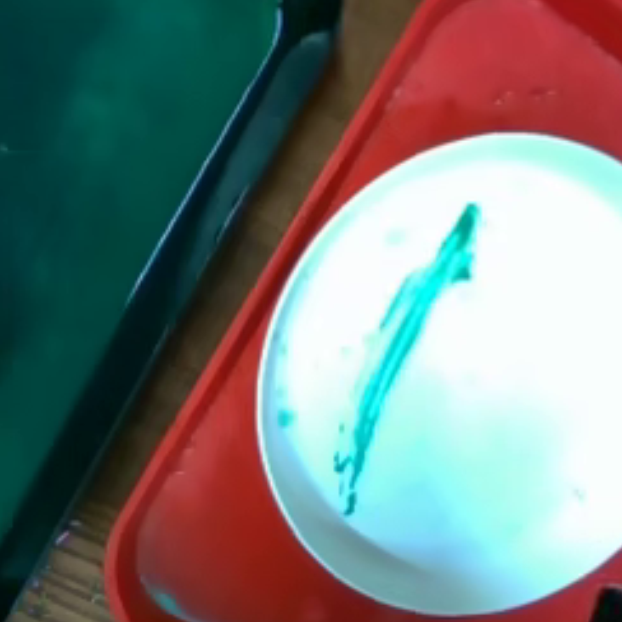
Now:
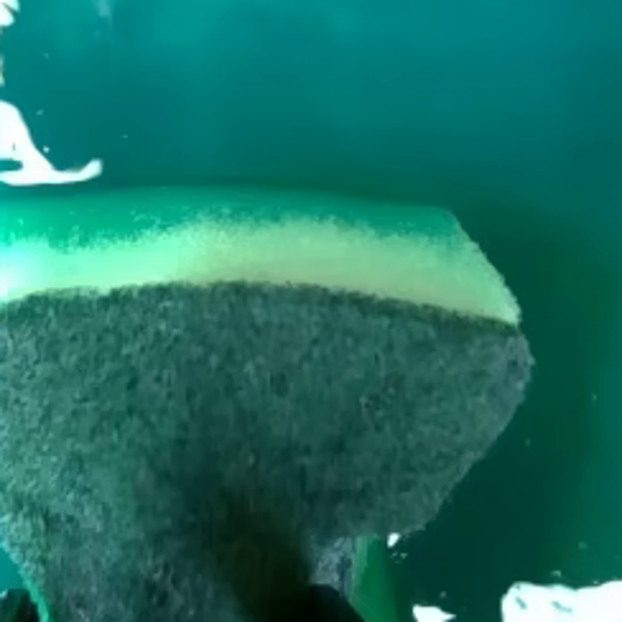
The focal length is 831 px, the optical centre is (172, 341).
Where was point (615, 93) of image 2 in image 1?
out of view
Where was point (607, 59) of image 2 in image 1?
out of view
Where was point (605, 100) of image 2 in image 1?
out of view
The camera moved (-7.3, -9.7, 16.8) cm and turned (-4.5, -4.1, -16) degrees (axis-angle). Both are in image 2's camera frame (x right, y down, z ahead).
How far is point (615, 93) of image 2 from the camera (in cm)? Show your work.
Match in image 1: out of view, so can't triangulate
Depth ~ 9.8 cm
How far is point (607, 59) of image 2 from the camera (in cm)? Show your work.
Match in image 1: out of view, so can't triangulate
Depth ~ 9.7 cm
